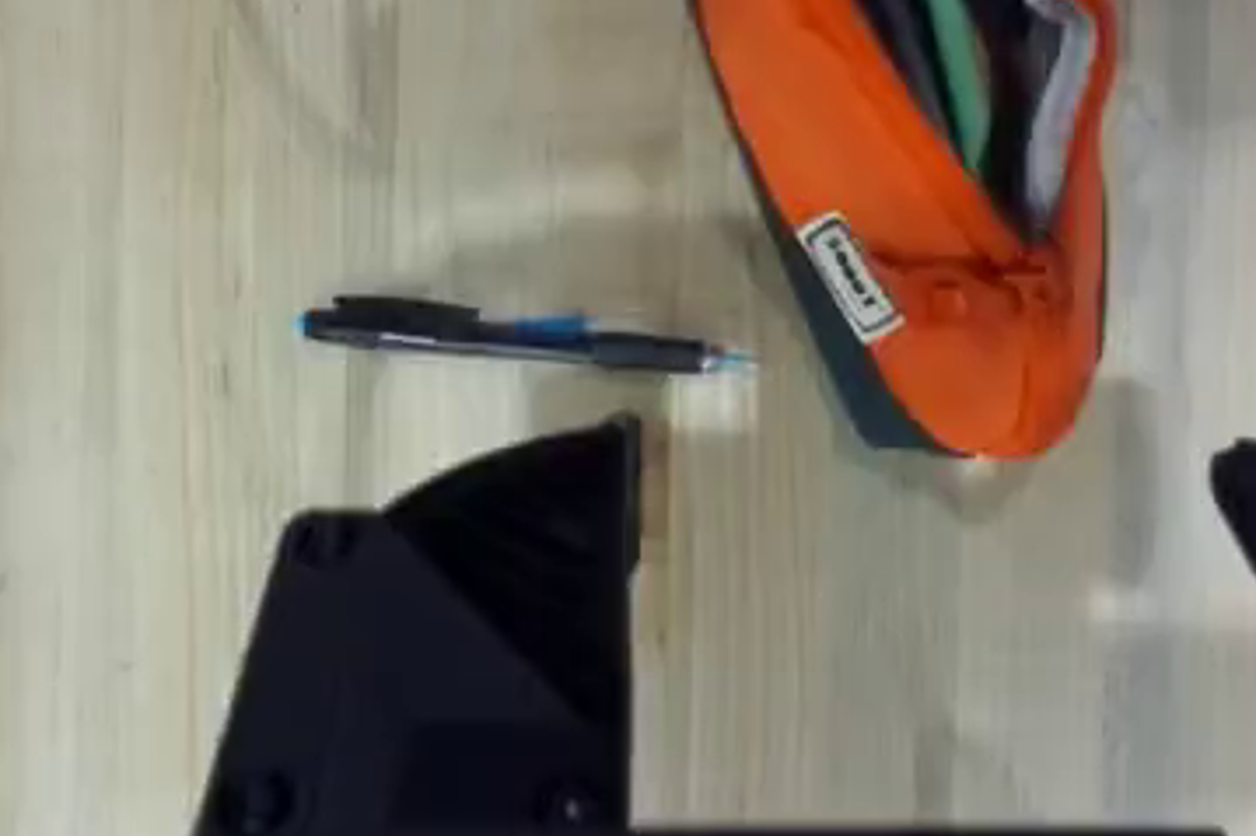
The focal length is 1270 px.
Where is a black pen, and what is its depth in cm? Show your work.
Pixel: (369, 323)
Edges: (302, 317), (735, 351)
Apparent span = sqrt((735 - 302)^2 + (351 - 317)^2) = 434 px
Actual span: about 13.7 cm
Distance from the camera = focal length * actual span / apparent span = 1270 * 13.7 / 434 = 40.1 cm
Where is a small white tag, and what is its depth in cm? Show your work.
Pixel: (830, 243)
Edges: (816, 222), (883, 333)
Apparent span = sqrt((883 - 816)^2 + (333 - 222)^2) = 130 px
Actual span: about 3.6 cm
Distance from the camera = focal length * actual span / apparent span = 1270 * 3.6 / 130 = 35.2 cm
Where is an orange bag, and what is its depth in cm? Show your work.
Pixel: (946, 257)
Edges: (740, 137), (1111, 10)
Apparent span = sqrt((1111 - 740)^2 + (137 - 10)^2) = 392 px
Actual span: about 10.4 cm
Distance from the camera = focal length * actual span / apparent span = 1270 * 10.4 / 392 = 33.7 cm
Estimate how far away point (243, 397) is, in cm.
41.6
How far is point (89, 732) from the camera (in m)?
0.42
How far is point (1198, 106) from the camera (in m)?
0.39
